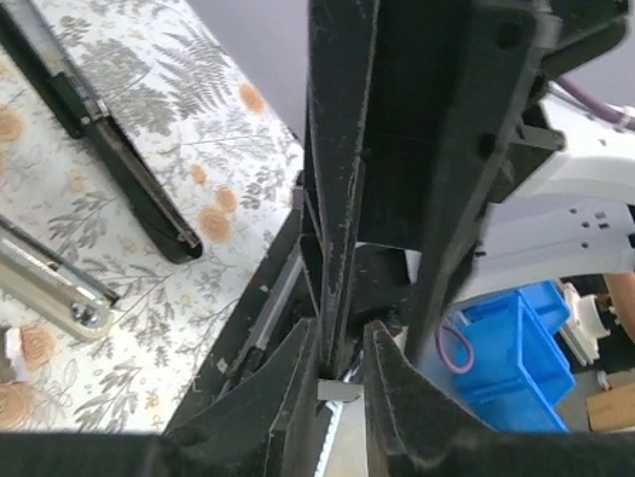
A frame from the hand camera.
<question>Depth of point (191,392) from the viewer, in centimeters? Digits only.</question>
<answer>46.5</answer>
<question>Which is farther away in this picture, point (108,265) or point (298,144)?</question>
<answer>point (298,144)</answer>
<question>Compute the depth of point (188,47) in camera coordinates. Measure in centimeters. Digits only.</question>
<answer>64.9</answer>
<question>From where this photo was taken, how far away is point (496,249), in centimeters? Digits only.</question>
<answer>47.9</answer>
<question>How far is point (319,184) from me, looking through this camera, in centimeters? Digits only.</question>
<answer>17.4</answer>
